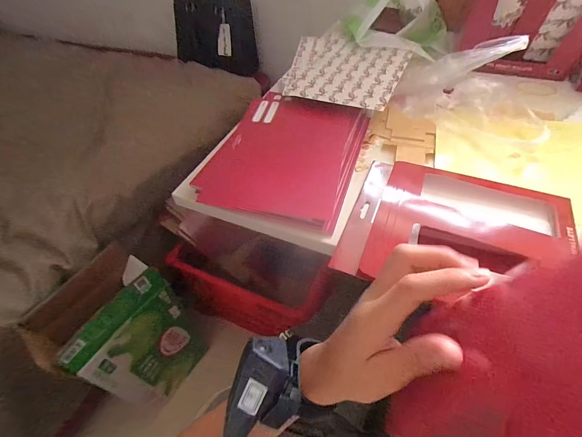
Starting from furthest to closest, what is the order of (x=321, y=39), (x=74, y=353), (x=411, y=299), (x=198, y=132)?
1. (x=198, y=132)
2. (x=321, y=39)
3. (x=74, y=353)
4. (x=411, y=299)

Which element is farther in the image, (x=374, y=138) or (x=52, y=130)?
(x=52, y=130)

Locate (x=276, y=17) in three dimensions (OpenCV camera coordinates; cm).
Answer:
(-4.8, -66.8, 98.8)

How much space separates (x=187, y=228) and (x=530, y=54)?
0.793 meters

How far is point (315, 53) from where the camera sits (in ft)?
1.992

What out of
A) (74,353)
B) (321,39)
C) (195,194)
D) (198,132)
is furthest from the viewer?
(198,132)

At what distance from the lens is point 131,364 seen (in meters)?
0.562

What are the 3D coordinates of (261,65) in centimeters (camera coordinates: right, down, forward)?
(-10.0, -52.3, 101.5)

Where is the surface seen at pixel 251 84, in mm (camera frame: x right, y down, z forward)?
(-122, -407, 904)

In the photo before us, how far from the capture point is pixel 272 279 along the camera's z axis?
72.2 centimetres

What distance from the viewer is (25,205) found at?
1.880ft

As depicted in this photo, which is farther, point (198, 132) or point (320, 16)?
point (320, 16)

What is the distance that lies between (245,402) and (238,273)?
520 mm

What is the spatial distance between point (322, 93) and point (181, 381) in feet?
2.404

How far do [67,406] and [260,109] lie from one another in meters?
0.704

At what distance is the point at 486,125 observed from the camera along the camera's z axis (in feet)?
1.471

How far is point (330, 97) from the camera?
19.40 inches

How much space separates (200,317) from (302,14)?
1.006 meters

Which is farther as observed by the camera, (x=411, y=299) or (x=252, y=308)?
(x=252, y=308)

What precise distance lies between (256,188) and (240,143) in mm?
75

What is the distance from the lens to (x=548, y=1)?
1.662 ft

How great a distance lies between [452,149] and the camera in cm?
45.8

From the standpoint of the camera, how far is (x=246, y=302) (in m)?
0.704
